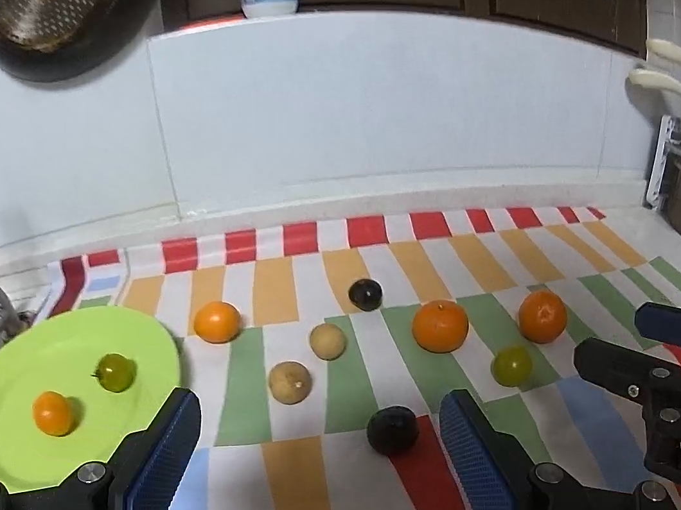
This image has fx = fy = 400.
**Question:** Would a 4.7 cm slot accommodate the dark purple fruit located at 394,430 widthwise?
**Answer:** yes

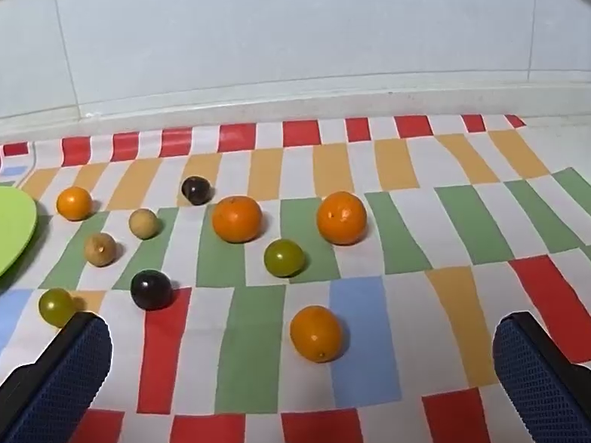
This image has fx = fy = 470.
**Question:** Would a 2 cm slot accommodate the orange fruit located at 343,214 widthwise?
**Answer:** no

